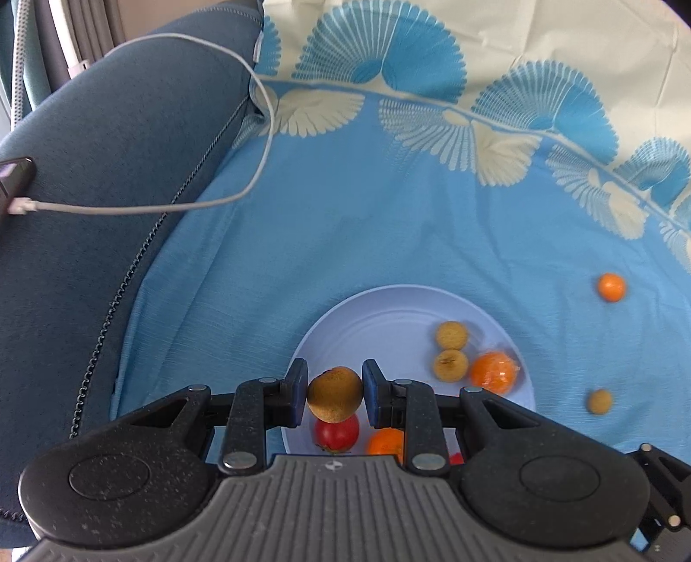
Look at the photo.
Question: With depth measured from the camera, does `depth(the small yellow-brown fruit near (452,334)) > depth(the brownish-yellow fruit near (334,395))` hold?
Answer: yes

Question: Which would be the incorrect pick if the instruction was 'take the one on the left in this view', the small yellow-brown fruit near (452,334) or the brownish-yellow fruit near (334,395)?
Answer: the small yellow-brown fruit

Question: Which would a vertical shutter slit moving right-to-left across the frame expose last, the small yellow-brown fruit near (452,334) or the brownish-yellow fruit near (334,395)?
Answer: the brownish-yellow fruit

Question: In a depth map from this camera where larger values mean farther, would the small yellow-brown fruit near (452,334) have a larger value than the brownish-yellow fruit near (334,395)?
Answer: yes

